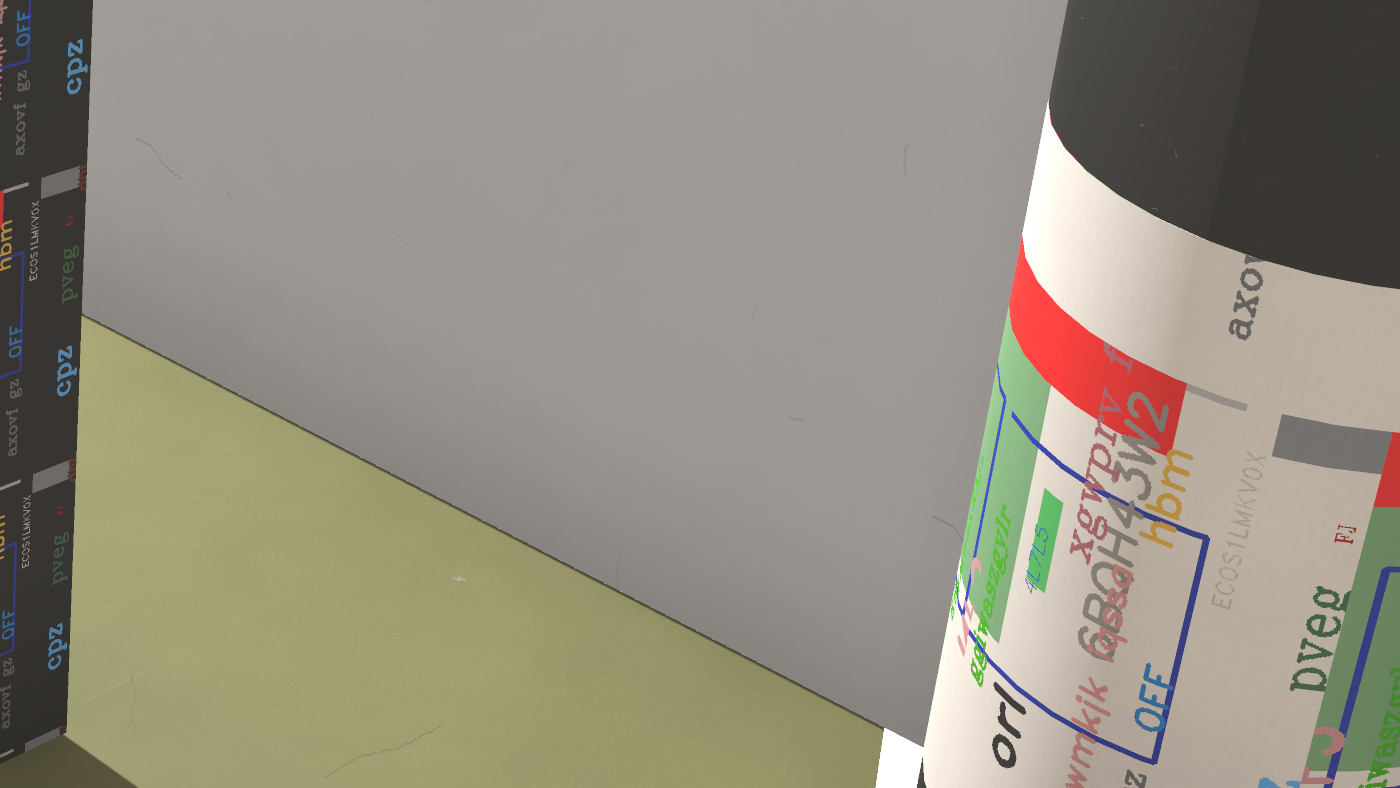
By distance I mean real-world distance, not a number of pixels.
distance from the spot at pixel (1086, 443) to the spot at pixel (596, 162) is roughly 0.164 m
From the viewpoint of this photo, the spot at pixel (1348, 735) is 0.460 m away.
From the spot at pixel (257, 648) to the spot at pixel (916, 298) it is 0.140 m.
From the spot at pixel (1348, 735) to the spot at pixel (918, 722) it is 0.142 m.
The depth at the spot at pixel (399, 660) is 0.597 m.
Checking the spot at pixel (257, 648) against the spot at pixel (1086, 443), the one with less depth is the spot at pixel (1086, 443).
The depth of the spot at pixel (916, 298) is 0.559 m.
